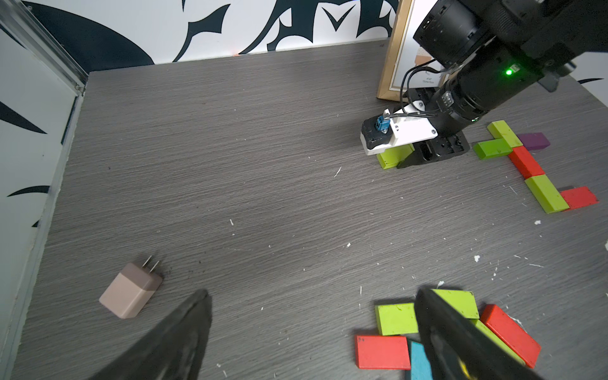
Align with the red block located at (383, 352): left or right? Answer in a sentence. For alignment with the red block located at (383, 352), the direction of travel is right.
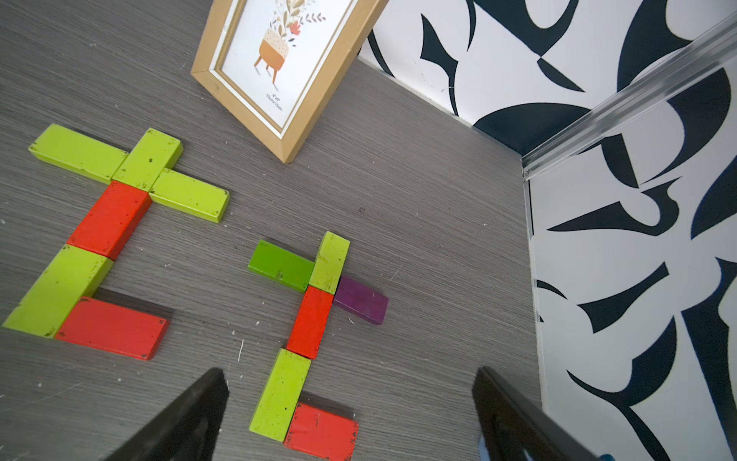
Align with the lime green rectangular block located at (154, 154): left or right? Answer in a sentence. For alignment with the lime green rectangular block located at (154, 154), the direction of travel is left.
